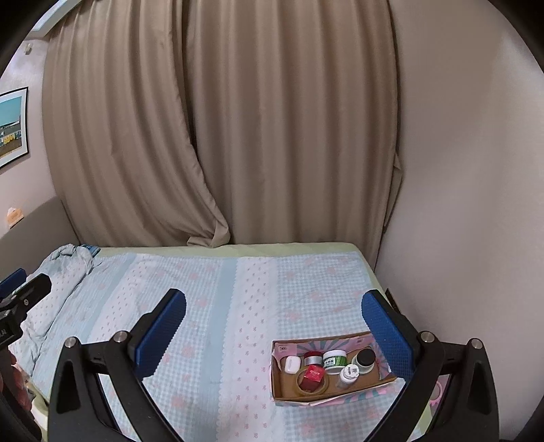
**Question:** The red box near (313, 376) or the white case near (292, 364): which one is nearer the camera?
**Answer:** The red box

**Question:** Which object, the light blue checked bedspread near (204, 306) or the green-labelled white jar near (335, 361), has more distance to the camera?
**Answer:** The light blue checked bedspread

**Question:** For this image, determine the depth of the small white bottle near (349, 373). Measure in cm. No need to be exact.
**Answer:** 39 cm

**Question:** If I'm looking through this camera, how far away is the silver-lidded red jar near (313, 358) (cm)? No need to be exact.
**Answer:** 49 cm

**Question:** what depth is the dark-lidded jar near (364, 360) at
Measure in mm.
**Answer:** 430 mm

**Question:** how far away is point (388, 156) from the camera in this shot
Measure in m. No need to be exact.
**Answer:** 0.77 m

